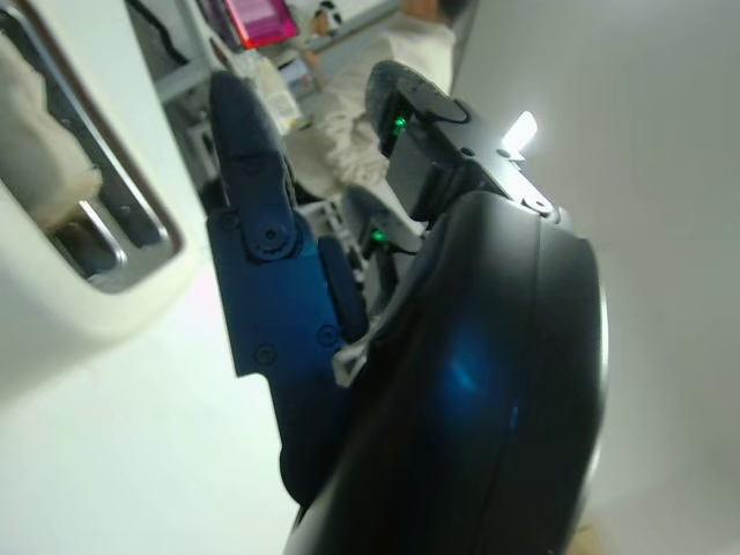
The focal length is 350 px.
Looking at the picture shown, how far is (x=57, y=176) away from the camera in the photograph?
121 millimetres

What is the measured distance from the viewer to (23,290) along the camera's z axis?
11.1cm

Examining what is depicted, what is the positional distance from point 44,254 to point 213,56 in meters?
1.208

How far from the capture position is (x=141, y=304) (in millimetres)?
157

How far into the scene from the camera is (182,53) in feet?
6.848

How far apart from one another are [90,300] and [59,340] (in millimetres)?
17

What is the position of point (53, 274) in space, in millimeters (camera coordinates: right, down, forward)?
(-105, 1, 119)

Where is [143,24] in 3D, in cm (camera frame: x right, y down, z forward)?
(-119.3, -137.9, 191.0)

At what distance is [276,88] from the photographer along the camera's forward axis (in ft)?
5.193

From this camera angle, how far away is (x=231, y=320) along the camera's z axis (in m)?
0.073

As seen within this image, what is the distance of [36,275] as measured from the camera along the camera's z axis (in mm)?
113

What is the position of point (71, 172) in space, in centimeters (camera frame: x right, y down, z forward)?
(-10.3, -3.5, 12.4)

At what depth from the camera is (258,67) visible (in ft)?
4.894

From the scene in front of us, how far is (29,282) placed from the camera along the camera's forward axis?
0.111 metres
